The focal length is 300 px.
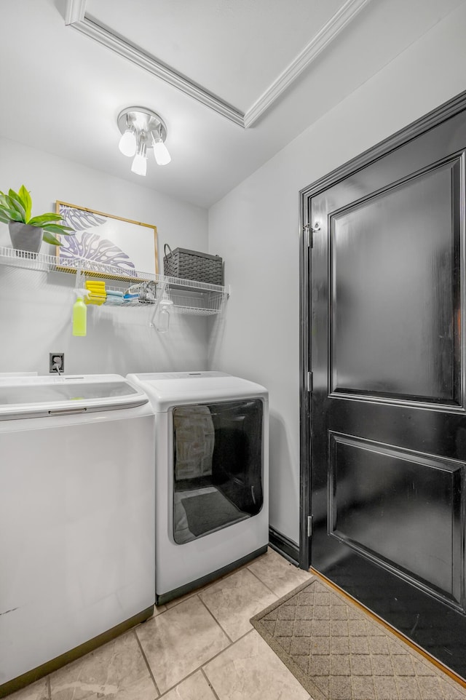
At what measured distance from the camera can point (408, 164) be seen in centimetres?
125

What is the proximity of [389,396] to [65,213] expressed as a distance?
215cm

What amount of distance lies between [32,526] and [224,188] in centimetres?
234

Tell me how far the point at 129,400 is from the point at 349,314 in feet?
3.59

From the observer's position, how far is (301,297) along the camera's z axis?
169cm

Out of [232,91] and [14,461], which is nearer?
[14,461]

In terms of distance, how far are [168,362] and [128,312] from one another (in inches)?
19.0

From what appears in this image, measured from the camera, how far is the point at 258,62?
1334 mm

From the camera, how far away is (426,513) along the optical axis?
1.20 meters

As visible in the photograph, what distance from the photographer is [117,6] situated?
3.65 feet

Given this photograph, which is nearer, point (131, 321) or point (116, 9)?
point (116, 9)

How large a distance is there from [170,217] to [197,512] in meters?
2.10

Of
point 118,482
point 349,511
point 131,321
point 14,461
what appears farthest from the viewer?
point 131,321

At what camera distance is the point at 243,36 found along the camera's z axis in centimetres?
122

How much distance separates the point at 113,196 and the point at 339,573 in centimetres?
268

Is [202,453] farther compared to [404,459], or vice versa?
[202,453]

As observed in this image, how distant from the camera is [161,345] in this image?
234cm

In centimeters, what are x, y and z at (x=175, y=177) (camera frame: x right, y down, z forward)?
(-41, -124, 217)

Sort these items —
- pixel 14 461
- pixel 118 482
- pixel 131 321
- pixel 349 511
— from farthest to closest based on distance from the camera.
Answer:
pixel 131 321 > pixel 349 511 > pixel 118 482 > pixel 14 461

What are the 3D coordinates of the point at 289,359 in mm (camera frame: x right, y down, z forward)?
(335, 58, 1797)

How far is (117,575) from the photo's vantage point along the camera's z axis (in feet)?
4.02

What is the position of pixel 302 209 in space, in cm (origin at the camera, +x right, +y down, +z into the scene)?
(39, -79, 171)

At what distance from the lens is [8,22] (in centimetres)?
117
